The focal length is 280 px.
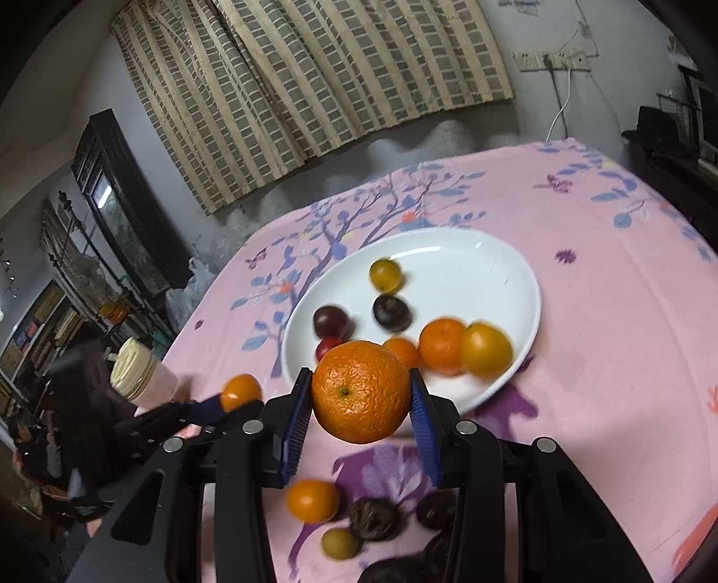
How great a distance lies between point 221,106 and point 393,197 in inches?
33.17

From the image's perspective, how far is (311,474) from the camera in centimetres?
20.0

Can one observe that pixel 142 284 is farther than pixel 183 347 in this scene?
Yes

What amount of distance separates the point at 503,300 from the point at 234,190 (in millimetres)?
1190

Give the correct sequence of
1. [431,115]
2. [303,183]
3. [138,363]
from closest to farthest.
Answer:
[138,363] < [431,115] < [303,183]

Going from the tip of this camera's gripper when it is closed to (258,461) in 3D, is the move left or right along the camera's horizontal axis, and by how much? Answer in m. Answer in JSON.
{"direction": "left", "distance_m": 0.030}

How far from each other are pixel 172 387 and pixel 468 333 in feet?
1.267

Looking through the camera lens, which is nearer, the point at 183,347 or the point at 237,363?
the point at 237,363

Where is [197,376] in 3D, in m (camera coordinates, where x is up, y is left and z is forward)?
(-0.112, 0.256, 0.370)

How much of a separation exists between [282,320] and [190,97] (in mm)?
1190

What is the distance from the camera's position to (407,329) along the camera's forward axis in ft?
0.876

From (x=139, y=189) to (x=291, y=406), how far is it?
1.731 metres

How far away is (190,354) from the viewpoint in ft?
1.394

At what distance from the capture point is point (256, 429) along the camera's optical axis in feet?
0.245

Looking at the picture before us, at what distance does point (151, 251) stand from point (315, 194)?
1031 mm

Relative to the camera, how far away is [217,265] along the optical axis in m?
1.162

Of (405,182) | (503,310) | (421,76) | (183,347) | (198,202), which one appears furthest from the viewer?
(198,202)

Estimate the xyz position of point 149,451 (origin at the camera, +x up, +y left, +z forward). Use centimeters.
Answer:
(-9.4, 13.7, 12.1)

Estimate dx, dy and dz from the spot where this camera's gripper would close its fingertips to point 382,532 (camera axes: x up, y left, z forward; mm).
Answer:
(-109, -12, 4)

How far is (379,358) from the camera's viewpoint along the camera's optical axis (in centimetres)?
10.7

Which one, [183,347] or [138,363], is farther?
[183,347]

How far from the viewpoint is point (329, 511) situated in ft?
0.500

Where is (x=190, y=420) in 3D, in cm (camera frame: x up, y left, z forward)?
(-9.3, 13.8, 18.0)

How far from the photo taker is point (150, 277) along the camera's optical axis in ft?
4.575

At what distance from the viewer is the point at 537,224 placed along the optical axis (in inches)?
11.53

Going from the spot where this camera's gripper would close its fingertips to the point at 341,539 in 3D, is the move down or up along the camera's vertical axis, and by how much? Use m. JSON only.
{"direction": "down", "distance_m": 0.119}

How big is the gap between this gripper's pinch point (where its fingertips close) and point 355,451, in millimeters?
106
